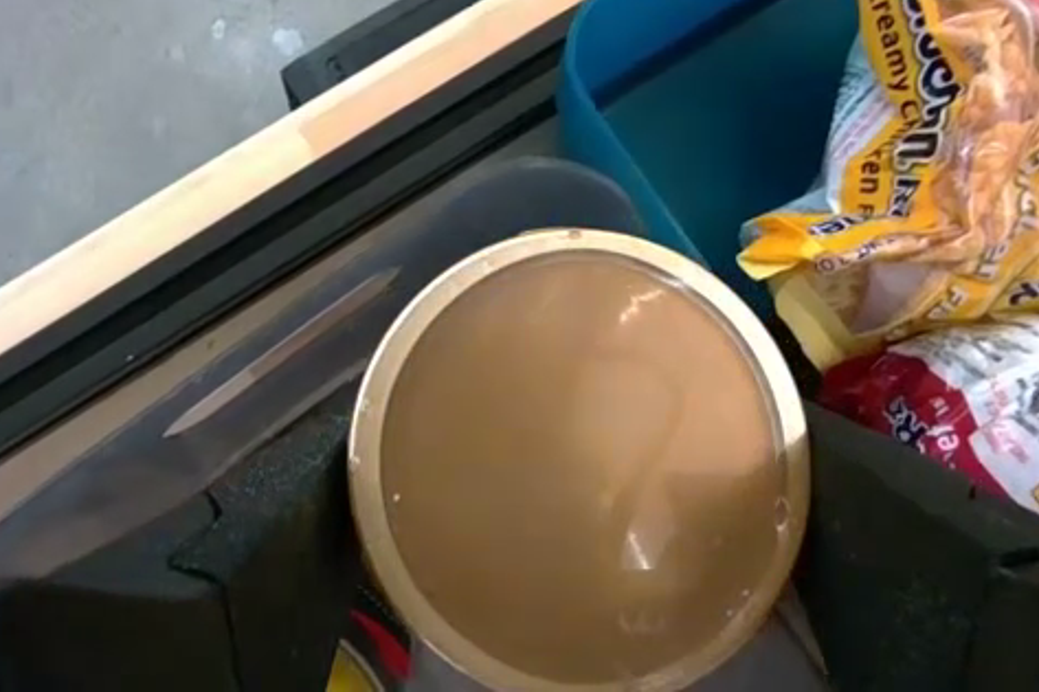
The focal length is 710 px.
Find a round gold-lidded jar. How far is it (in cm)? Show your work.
Location: (581, 460)
Edges: (348, 459), (809, 459)
Size in the image = 809 - 348 = 461 px
True size ≈ 5.7 cm
Distance from the camera = focal length · true size / size in the image = 710 · 5.7 / 461 = 8.8 cm
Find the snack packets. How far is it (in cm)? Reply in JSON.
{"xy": [985, 143], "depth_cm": 14.3}
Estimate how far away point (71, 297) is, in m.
0.186
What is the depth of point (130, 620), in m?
0.047
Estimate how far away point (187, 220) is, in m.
0.193
